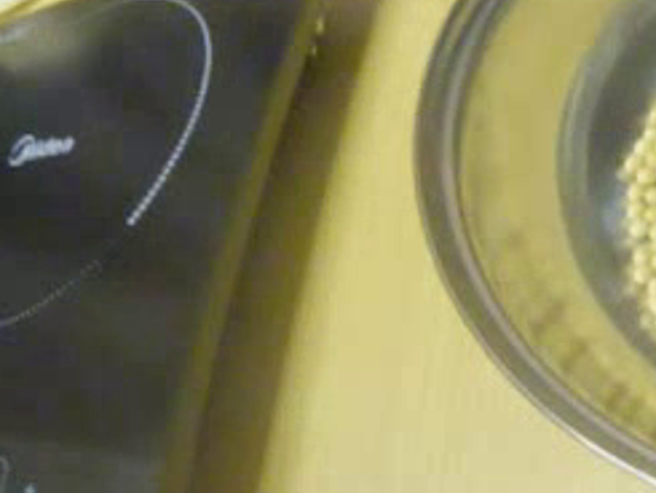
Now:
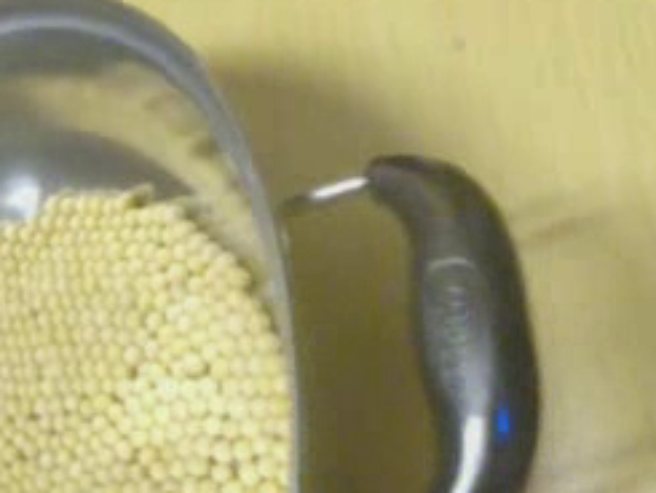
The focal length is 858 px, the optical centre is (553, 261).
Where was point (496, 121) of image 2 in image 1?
out of view
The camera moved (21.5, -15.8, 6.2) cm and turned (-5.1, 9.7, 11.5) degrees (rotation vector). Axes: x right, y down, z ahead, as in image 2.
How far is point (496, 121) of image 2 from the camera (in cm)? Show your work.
Same point in image 1: out of view, so can't triangulate
Estimated depth ≈ 23.4 cm
